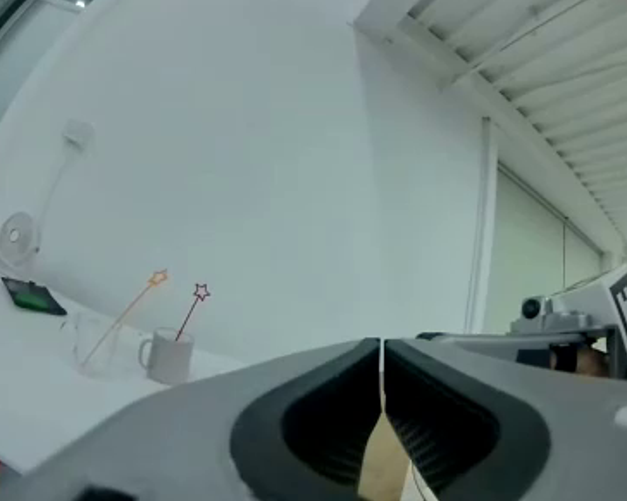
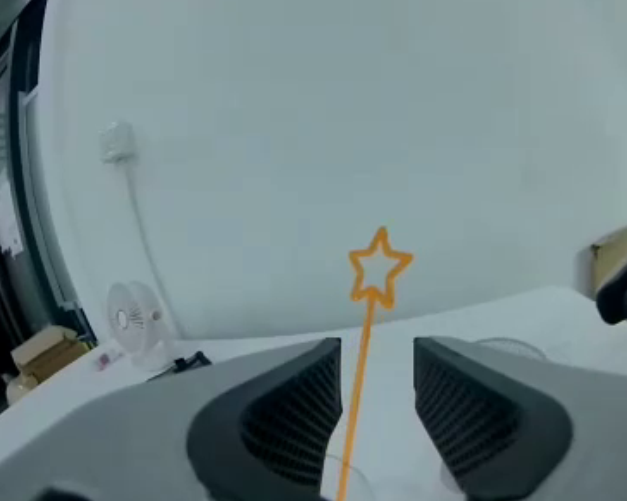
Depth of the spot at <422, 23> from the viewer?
Approximately 15.0 inches.
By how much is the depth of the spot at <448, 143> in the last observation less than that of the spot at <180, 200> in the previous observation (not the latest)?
18.1 inches.
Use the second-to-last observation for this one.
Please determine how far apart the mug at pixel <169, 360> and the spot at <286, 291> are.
Approximately 21.7 inches.
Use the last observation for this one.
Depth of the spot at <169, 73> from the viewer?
Approximately 20.5 inches.
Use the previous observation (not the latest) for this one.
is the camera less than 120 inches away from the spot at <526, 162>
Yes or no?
Yes.
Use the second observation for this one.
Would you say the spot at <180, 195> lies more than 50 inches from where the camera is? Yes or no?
No.
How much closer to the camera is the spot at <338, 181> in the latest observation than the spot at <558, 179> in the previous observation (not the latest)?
44.9 inches.
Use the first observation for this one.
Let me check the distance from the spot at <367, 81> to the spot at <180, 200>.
Approximately 40.6 inches.
